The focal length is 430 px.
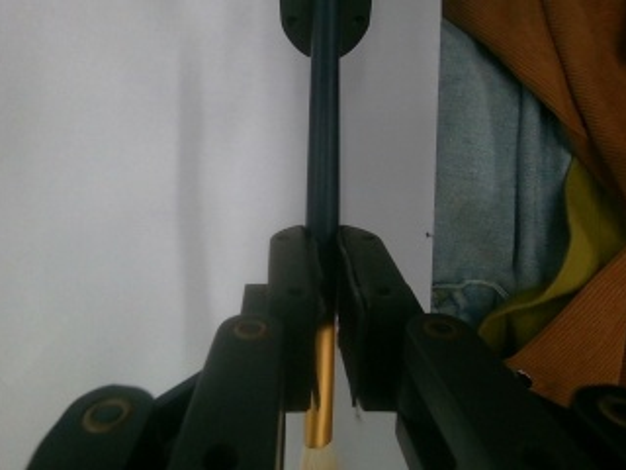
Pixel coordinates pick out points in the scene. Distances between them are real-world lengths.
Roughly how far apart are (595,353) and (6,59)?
27.9 cm

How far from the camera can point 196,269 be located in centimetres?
15.3

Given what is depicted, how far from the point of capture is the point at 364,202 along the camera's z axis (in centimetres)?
16.6

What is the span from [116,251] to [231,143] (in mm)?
58

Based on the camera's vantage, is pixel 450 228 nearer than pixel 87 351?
No

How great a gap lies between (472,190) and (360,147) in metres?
0.107

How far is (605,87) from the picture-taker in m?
0.218

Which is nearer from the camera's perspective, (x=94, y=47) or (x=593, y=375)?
(x=94, y=47)

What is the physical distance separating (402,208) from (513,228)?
0.363 ft

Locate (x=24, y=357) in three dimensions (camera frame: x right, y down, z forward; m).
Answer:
(-0.100, 0.042, 0.139)

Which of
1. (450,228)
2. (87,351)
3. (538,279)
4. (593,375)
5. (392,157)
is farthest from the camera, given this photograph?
(450,228)

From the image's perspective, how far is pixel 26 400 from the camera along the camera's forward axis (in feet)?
0.452

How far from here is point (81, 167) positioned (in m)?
0.148

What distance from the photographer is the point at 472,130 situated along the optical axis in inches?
9.62

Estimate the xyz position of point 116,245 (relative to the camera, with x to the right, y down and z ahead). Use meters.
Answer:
(-0.071, 0.004, 0.148)

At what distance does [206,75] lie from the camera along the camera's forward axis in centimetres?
16.0

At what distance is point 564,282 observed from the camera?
0.210 meters
